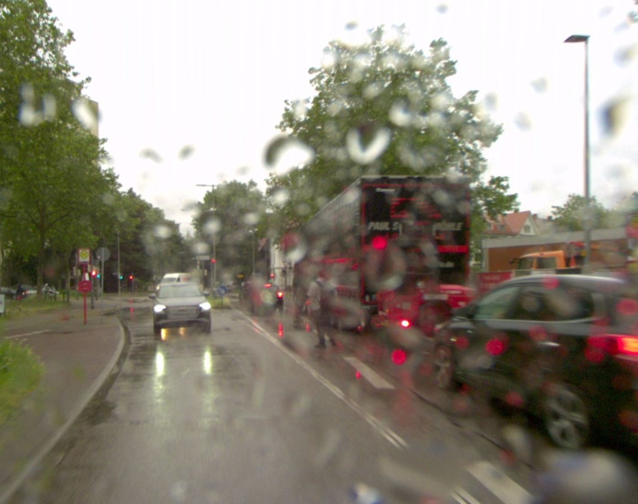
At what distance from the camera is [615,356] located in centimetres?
452

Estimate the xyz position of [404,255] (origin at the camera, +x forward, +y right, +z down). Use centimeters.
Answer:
(1252, 179, 12)

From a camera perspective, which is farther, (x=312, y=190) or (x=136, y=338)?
(x=312, y=190)

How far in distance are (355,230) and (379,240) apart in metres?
0.60

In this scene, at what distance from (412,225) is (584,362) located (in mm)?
8043

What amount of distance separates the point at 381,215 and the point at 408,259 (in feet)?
3.92

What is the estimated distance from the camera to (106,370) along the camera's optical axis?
909cm

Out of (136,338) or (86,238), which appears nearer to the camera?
(136,338)

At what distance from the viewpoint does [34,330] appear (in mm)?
16755

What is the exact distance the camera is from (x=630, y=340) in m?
4.45

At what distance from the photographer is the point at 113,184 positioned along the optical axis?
121 ft

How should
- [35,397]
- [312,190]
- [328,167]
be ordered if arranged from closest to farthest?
1. [35,397]
2. [328,167]
3. [312,190]

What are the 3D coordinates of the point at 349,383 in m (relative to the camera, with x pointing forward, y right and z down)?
(8.52, 0.39, 2.17)

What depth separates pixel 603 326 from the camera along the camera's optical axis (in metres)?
4.71

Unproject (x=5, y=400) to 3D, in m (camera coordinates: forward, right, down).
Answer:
(5.51, -3.88, 1.83)

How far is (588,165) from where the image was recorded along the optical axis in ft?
56.9

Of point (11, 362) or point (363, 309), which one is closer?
point (11, 362)

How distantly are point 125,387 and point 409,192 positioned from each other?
8065 mm

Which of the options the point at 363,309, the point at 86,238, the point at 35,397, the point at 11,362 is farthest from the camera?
the point at 86,238

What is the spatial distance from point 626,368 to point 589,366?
1.01ft

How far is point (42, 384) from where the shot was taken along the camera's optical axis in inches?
290

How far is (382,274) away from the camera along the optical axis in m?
12.5

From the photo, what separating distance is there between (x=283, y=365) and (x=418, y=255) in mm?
4050
